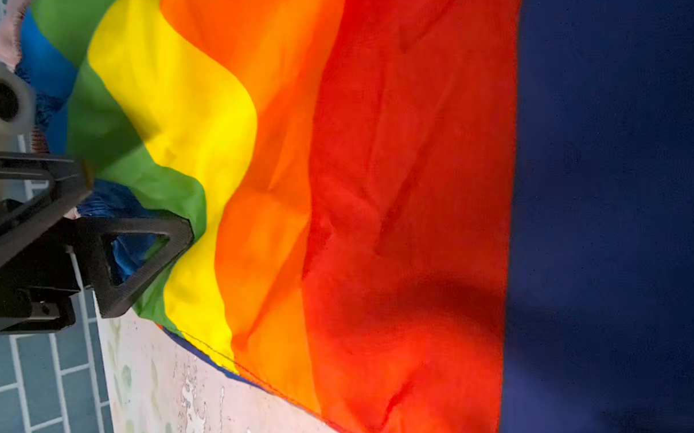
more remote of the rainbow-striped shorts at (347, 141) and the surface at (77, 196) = surface at (77, 196)
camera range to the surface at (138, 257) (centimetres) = 24.1
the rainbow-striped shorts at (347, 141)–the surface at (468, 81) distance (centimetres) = 4.3
